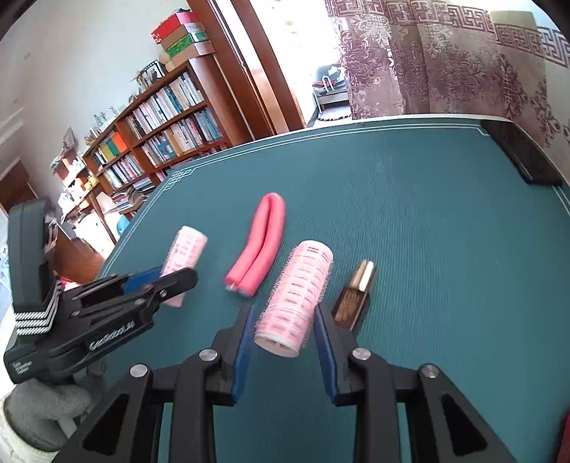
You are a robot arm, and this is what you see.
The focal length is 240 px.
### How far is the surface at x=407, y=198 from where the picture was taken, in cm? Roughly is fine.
21 cm

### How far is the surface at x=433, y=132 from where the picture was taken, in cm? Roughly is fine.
28 cm

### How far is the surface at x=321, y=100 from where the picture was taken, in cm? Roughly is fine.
306 cm

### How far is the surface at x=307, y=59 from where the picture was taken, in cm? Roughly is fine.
257 cm

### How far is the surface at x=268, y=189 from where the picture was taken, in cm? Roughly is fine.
31 cm

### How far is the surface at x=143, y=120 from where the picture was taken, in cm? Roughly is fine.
127 cm

